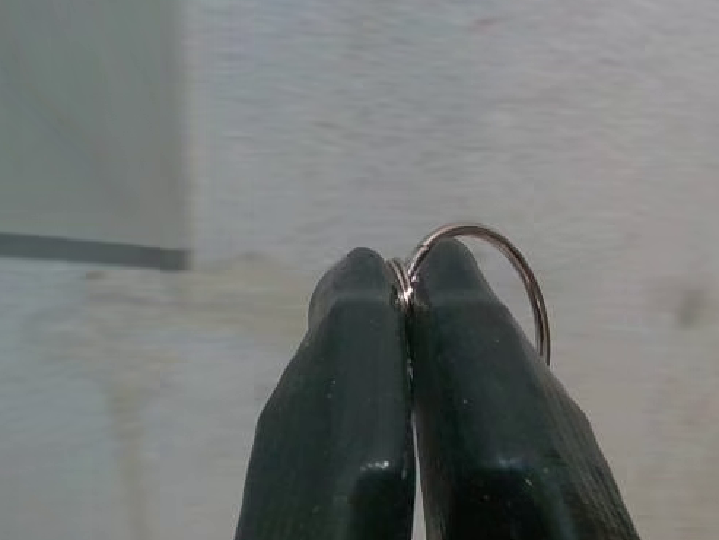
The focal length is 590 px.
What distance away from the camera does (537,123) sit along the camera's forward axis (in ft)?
0.589

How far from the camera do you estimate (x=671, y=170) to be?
0.610 ft

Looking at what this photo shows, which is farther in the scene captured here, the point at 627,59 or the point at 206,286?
the point at 206,286

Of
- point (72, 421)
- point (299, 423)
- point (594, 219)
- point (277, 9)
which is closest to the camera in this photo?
point (299, 423)

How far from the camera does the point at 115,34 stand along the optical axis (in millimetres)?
164

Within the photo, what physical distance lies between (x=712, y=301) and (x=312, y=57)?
0.158 m

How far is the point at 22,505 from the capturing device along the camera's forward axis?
25.6 centimetres

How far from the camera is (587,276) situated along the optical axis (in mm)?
203

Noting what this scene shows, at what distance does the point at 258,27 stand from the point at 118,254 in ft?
0.294

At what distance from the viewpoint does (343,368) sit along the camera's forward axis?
6.6 cm

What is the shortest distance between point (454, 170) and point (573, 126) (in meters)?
0.038

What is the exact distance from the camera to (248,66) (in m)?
0.171

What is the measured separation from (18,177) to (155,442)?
11.5 cm

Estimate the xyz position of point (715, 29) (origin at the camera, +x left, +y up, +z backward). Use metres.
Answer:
(-0.101, 0.068, -0.167)

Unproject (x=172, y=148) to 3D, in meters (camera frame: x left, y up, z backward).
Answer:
(0.058, 0.038, -0.181)

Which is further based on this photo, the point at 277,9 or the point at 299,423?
the point at 277,9

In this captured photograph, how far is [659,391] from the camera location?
0.736 feet

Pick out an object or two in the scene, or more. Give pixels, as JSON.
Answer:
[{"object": "thin metal key ring", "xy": [500, 269]}]
